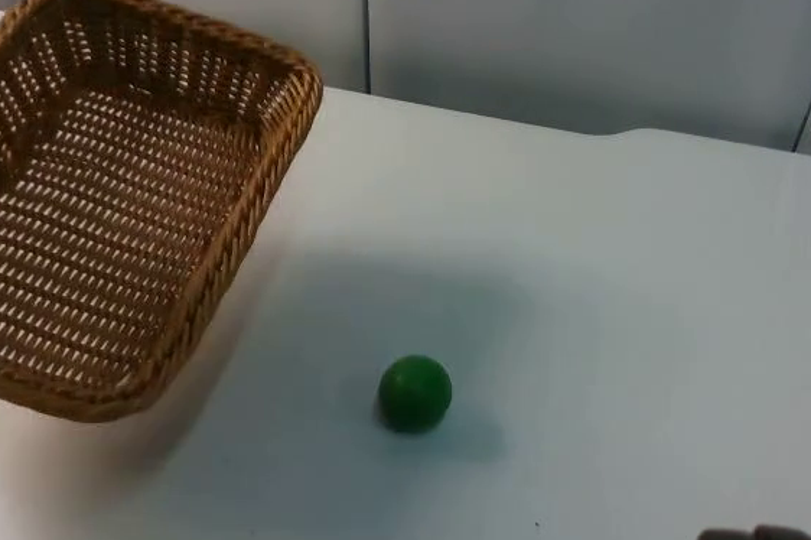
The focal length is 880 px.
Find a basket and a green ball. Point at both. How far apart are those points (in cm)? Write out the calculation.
Basket: pixel (142, 124), depth: about 61.2 cm
Green ball: pixel (414, 389), depth: about 51.7 cm
Offset across the image: about 26.0 cm
Depth offset = 61.2 - 51.7 = 9.5 cm
Distance = sqrt(offset across the image^2 + depth offset^2) = sqrt(26.0^2 + 9.5^2) = 27.7 cm
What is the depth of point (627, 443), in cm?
53.7
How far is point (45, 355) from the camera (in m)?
0.497
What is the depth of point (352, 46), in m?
0.868
